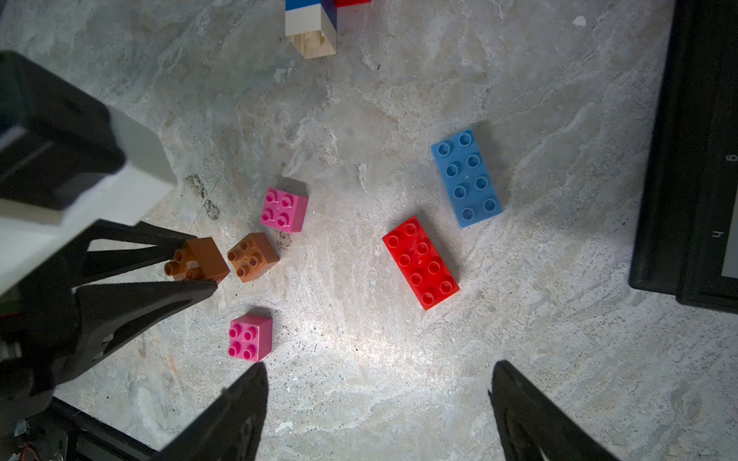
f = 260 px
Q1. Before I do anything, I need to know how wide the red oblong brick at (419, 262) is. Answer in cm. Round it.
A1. roughly 3 centimeters

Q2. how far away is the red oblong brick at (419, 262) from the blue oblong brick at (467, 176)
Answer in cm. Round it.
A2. roughly 7 centimeters

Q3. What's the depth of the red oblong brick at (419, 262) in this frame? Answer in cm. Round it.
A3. roughly 20 centimeters

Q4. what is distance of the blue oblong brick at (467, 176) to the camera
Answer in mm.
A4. roughly 188 millimeters

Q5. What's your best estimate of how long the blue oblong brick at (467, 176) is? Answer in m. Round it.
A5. roughly 0.06 meters

